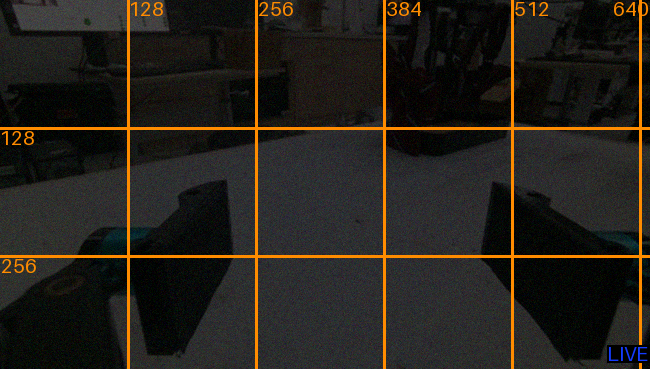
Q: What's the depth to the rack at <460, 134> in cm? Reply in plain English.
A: Measured from the camera, the rack at <460, 134> is 44.3 centimeters away.
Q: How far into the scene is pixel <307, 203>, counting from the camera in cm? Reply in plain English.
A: From the lens, pixel <307, 203> is about 30.3 centimeters away.
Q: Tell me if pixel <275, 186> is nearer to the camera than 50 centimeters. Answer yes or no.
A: yes
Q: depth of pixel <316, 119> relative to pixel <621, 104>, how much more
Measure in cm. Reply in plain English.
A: Measured from the camera, pixel <316, 119> sits behind pixel <621, 104> by 83.6 centimeters.
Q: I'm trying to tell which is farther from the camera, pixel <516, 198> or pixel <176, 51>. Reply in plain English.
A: Measured from the camera, the farther of pixel <516, 198> and pixel <176, 51> is pixel <176, 51>.
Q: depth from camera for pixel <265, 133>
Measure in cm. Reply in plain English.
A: The distance from the camera to pixel <265, 133> is 137.3 centimeters.
